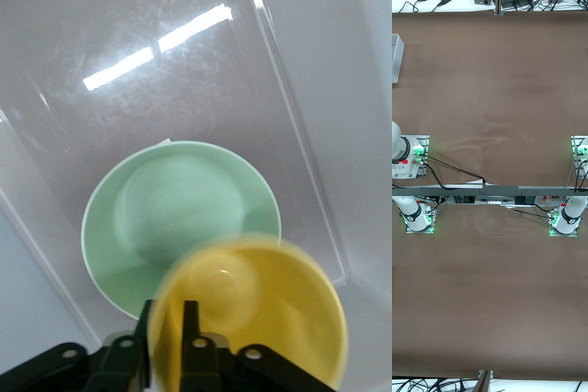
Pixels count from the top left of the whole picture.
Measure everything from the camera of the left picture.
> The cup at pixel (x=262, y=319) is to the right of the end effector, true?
Yes.
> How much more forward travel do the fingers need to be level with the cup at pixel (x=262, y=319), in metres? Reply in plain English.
Depth-wise, along the approach, the cup at pixel (x=262, y=319) lies in front of the fingers by 0.02 m.
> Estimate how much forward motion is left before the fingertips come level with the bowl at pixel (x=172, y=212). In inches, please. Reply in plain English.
The approach-axis offset between the TCP and the bowl at pixel (x=172, y=212) is 3 in.
